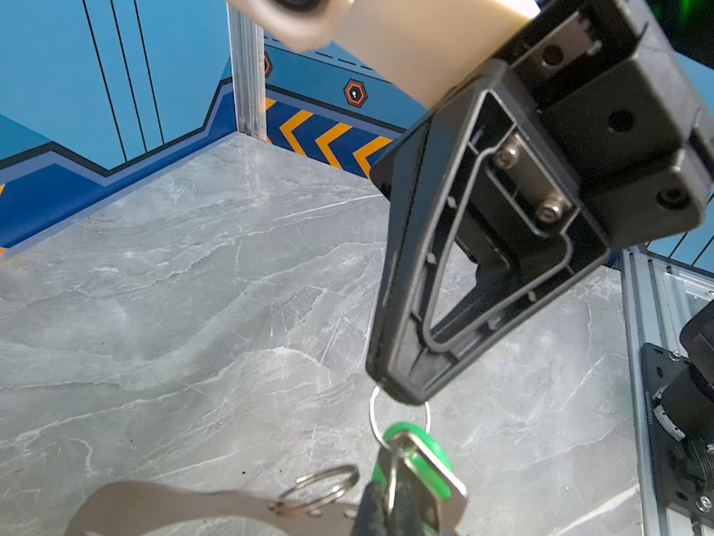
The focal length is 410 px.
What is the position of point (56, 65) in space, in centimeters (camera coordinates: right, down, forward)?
(-35.7, -22.6, 52.0)

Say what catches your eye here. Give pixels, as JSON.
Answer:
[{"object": "small ring", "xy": [372, 418]}, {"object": "green key", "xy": [418, 455]}]

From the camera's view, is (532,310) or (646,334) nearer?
(532,310)

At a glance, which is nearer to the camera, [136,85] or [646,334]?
[646,334]

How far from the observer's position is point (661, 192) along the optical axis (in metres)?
0.108

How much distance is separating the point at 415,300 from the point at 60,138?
24.13 inches

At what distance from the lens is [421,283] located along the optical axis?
4.21 inches

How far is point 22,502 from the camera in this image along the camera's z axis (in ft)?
1.049

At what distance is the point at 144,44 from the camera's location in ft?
2.002

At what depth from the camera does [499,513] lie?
0.340 meters

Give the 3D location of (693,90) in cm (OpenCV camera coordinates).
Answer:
(9.4, -4.6, 10.7)

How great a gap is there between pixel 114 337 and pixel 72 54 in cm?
34.1

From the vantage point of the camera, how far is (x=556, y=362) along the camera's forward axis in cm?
46.4

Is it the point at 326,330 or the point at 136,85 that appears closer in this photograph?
the point at 326,330

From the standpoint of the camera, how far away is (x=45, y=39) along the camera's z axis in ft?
1.642

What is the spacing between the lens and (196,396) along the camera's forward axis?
393mm

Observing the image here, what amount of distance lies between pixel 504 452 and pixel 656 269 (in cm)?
44.6

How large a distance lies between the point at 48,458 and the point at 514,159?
405mm
